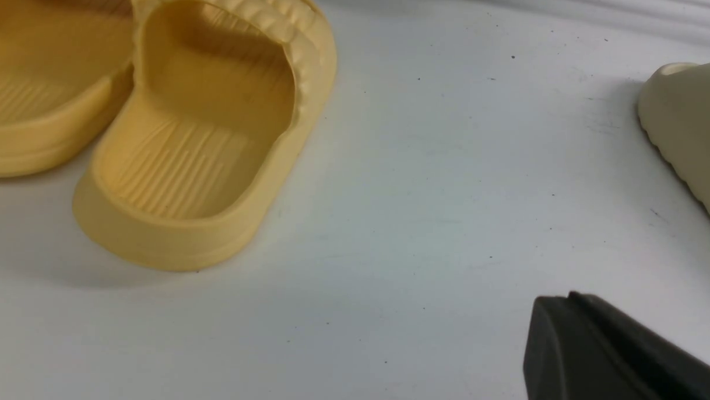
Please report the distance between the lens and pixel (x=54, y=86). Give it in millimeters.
294 millimeters

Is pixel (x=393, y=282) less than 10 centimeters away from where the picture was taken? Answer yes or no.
No

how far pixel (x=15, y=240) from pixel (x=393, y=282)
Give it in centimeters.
17 centimeters

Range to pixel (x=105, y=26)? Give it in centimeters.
35 centimeters

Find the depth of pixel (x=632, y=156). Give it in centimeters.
36 centimeters

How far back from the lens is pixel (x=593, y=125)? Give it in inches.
15 inches

